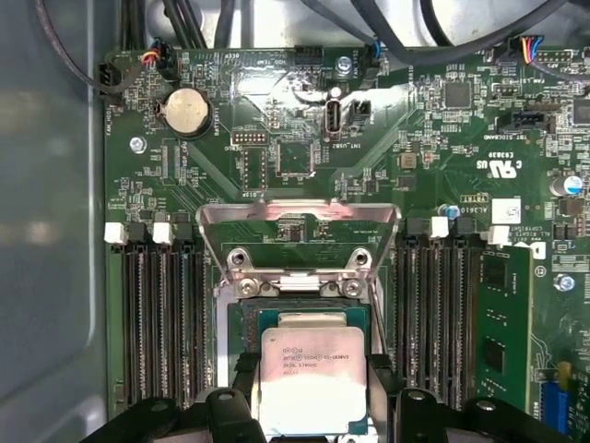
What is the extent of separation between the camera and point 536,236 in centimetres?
16.5

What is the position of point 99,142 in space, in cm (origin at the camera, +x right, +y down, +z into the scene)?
(-8.9, -3.8, 16.6)

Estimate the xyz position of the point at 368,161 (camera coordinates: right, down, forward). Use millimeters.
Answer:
(34, -29, 167)

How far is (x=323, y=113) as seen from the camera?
0.547 feet

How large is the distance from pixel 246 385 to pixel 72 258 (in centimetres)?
8.9

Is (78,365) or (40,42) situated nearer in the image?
(40,42)

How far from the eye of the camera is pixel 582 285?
16.5cm

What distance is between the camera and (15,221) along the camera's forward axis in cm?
11.9

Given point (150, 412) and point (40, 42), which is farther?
point (40, 42)

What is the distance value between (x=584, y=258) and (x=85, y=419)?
9.25 inches

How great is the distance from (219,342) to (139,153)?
0.310ft

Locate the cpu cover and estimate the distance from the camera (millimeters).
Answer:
(300,243), 168 millimeters

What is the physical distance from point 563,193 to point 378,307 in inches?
3.78

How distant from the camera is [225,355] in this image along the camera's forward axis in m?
0.17

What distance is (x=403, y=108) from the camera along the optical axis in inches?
6.54

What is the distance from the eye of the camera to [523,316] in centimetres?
13.4

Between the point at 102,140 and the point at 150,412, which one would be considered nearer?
the point at 150,412

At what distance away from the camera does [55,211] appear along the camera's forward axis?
0.456 feet
